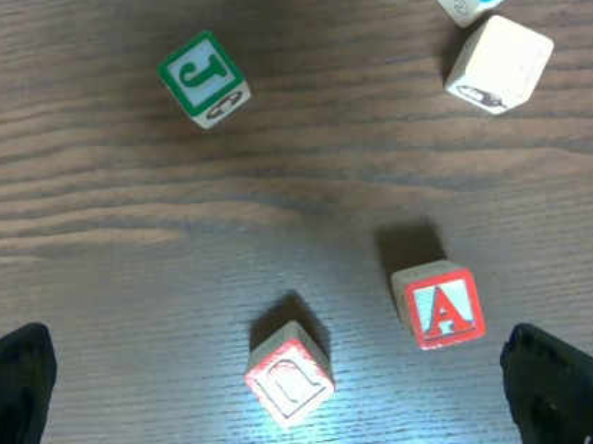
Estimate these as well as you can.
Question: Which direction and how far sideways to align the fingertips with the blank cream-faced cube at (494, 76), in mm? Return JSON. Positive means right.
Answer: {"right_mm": 97}

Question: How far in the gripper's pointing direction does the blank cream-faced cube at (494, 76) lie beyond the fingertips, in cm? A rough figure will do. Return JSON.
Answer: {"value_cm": 13}

